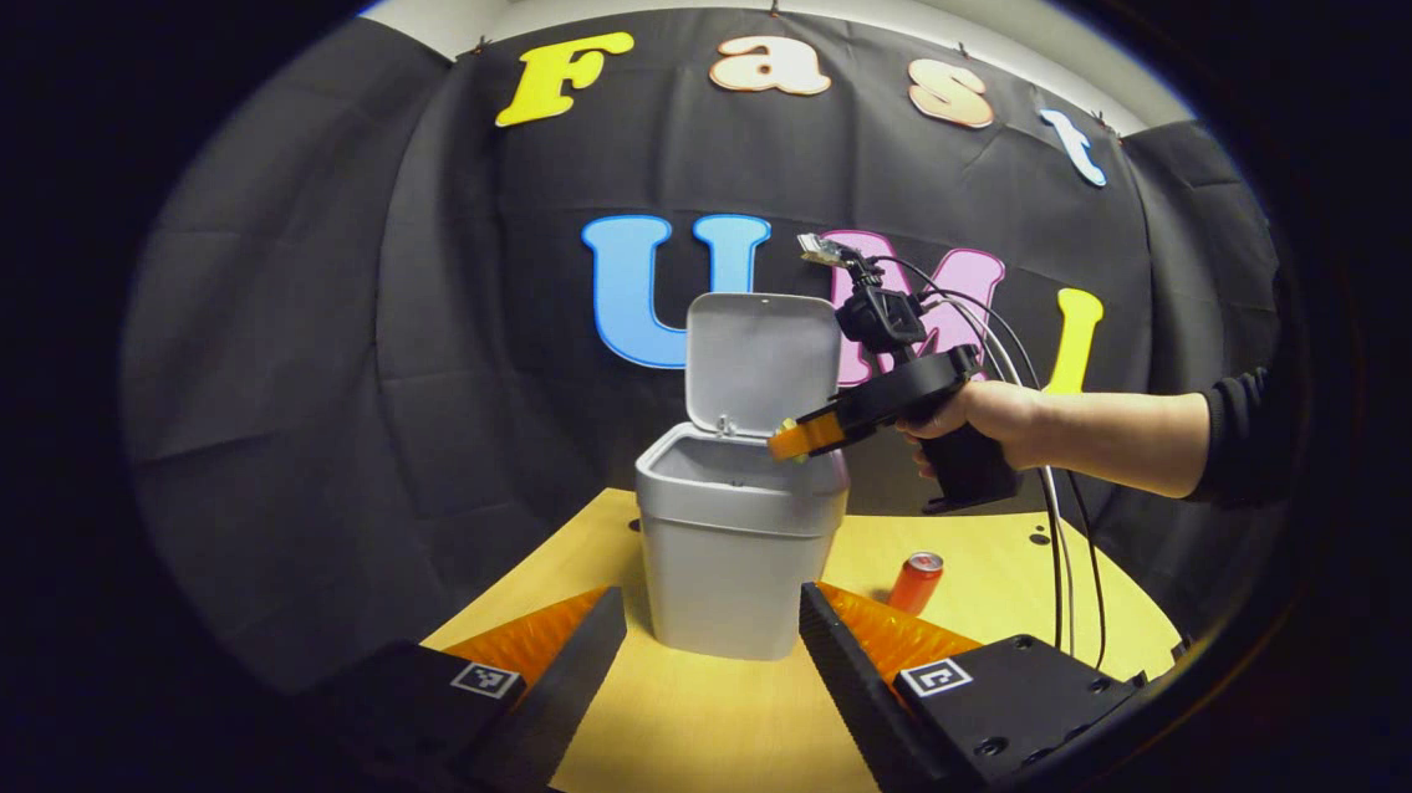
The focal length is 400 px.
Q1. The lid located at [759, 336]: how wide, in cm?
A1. 18.7 centimeters.

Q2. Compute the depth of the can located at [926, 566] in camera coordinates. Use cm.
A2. 44.7 centimeters.

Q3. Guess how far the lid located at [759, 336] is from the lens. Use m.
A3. 0.472 meters.

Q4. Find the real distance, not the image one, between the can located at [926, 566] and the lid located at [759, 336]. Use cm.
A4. 42.2 centimeters.

